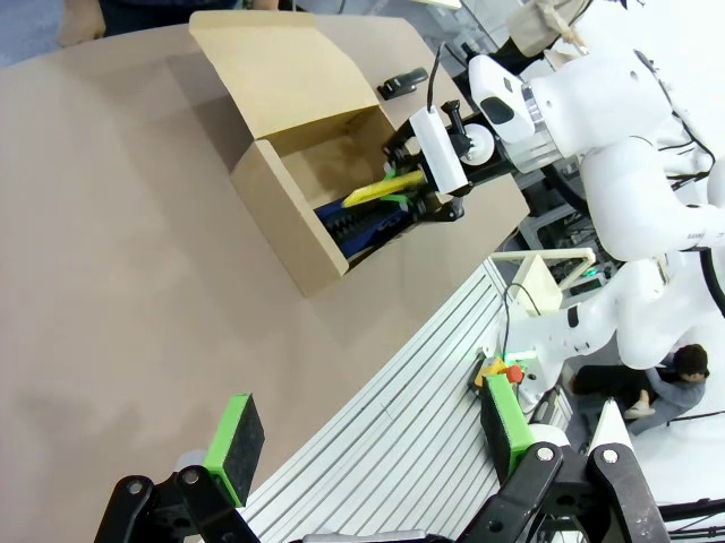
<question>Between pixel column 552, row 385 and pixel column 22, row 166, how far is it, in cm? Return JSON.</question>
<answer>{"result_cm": 109.5}</answer>
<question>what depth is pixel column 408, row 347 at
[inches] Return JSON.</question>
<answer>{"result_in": 30.5}</answer>
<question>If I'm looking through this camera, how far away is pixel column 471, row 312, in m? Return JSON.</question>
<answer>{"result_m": 0.920}</answer>
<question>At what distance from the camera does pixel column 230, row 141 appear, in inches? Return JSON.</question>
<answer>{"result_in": 20.0}</answer>
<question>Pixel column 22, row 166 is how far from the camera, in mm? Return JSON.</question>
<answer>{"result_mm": 326}</answer>
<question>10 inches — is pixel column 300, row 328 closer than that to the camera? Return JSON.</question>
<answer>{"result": false}</answer>
